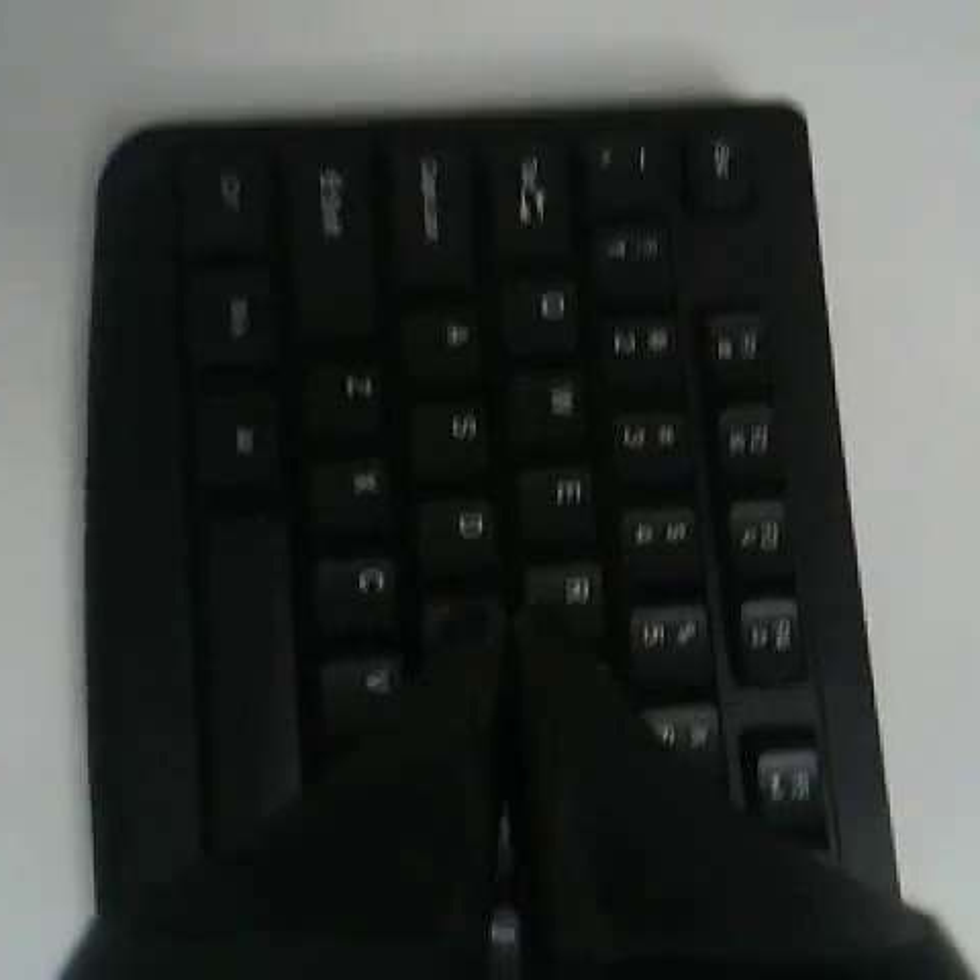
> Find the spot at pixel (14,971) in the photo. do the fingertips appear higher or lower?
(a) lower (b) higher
b
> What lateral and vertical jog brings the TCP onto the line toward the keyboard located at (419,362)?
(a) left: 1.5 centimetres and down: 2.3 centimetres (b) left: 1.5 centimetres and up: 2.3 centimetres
b
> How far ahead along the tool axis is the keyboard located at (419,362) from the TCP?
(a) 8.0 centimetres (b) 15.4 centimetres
a
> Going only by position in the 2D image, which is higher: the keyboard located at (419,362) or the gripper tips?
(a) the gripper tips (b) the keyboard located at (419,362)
b
